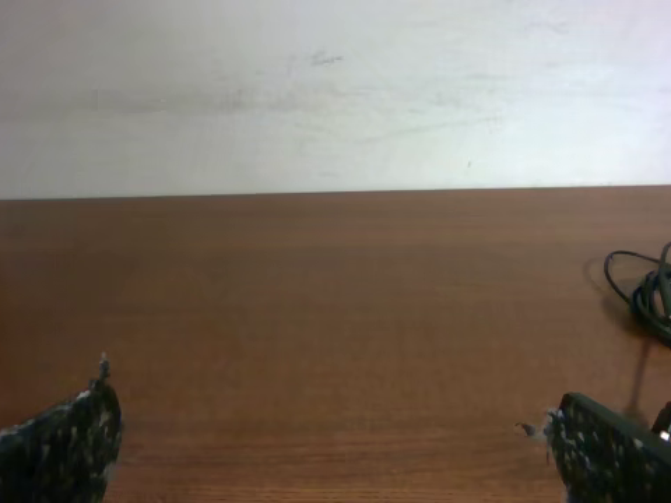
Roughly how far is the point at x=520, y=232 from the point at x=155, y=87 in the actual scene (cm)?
It's about 47.3 centimetres.
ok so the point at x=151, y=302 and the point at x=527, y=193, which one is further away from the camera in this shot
The point at x=527, y=193 is further away.
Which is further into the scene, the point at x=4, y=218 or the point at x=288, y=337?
Farther: the point at x=4, y=218
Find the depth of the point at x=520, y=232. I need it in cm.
It's about 49.9 centimetres away.
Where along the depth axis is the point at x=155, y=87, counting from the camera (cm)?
I'd say 57.0 centimetres.
